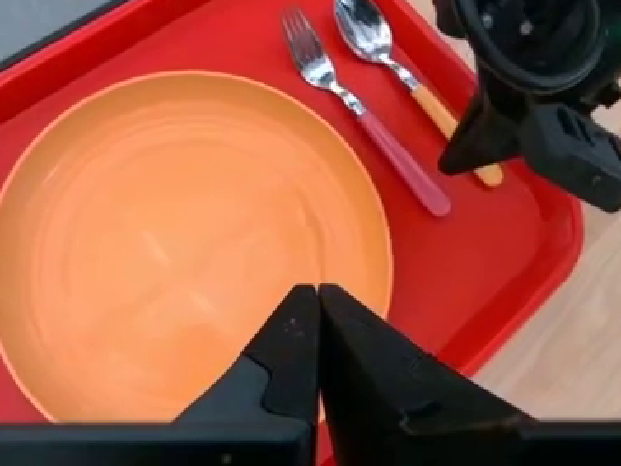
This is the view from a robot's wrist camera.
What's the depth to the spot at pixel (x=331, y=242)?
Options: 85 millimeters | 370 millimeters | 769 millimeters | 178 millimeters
370 millimeters
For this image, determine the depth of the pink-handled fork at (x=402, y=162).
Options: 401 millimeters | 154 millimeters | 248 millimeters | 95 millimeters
401 millimeters
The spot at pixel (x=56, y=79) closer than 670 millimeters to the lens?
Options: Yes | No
Yes
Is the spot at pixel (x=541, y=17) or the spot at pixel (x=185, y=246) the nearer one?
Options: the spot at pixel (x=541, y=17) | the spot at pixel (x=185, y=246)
the spot at pixel (x=541, y=17)
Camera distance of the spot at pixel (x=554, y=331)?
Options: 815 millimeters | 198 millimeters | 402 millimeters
402 millimeters
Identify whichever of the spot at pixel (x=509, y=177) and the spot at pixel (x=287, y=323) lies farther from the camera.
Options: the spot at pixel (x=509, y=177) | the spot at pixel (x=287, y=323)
the spot at pixel (x=509, y=177)
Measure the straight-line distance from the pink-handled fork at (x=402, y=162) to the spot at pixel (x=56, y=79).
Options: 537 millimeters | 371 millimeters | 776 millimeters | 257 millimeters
257 millimeters
